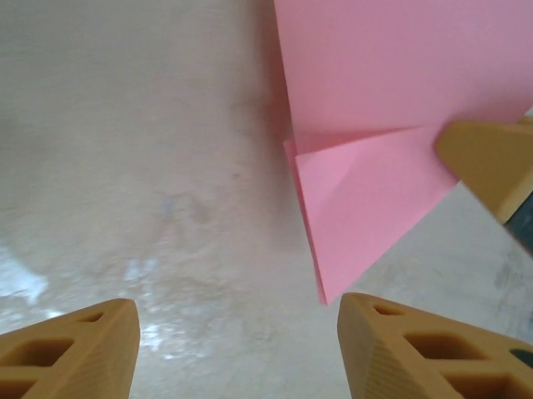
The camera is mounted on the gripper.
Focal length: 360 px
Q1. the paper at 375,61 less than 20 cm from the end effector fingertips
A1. yes

